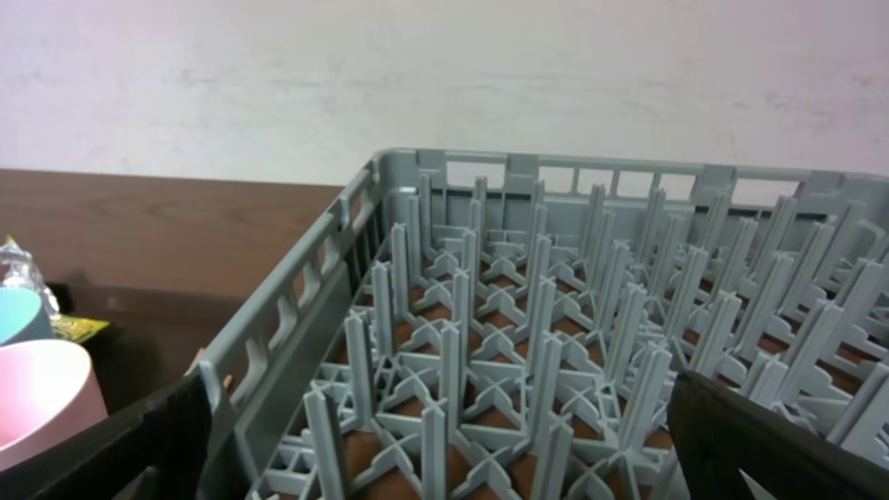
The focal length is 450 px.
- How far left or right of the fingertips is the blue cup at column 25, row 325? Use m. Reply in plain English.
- The lateral shift required before the jaws line up with the blue cup at column 25, row 325 is 0.229 metres to the left.
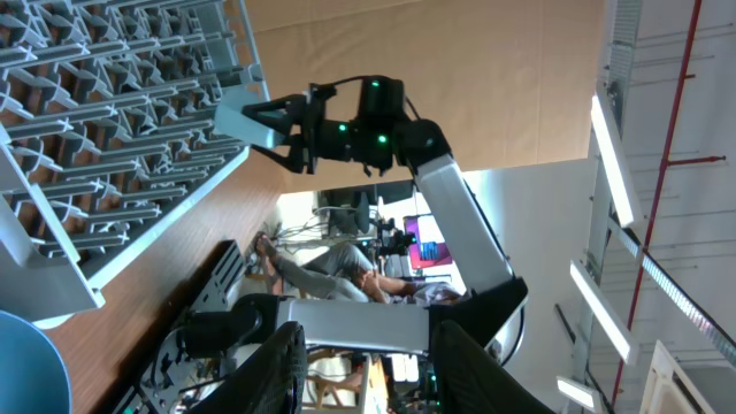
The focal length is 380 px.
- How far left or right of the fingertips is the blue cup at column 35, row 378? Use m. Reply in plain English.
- The lateral shift required before the jaws line up with the blue cup at column 35, row 378 is 0.279 metres to the left.
